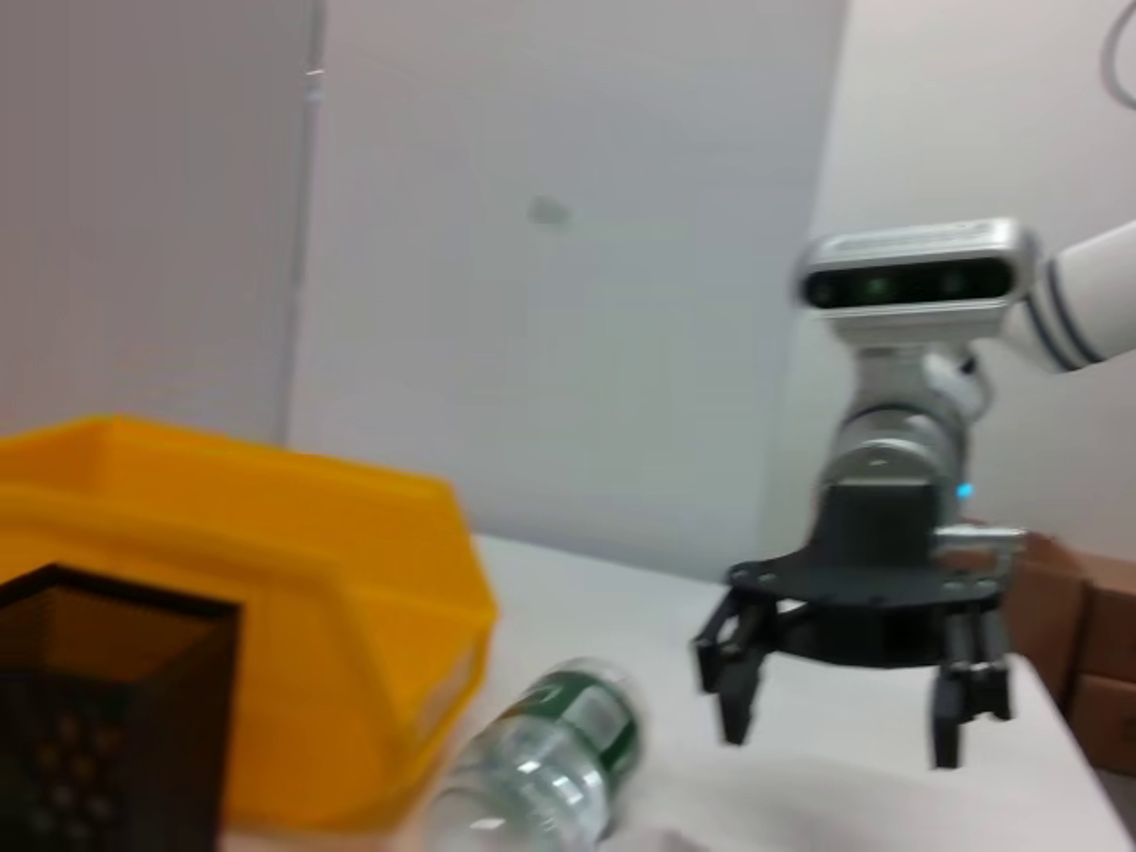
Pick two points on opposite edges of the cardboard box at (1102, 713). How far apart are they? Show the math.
Real size ≈ 20.3 cm
Opposite edges: (1102, 678), (1102, 767)
Size in pixels = 767 - 678 = 89 px
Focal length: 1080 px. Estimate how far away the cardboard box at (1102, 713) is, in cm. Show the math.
Depth = focal length * real size / size in pixels = 1080 * 20.3 / 89 = 246.3 cm
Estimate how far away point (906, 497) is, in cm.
41.5
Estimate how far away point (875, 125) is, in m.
2.291
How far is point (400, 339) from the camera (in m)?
0.859
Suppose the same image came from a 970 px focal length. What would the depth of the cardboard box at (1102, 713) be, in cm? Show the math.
Depth = focal length * real size / size in pixels = 970 * 20.3 / 89 = 221.2 cm
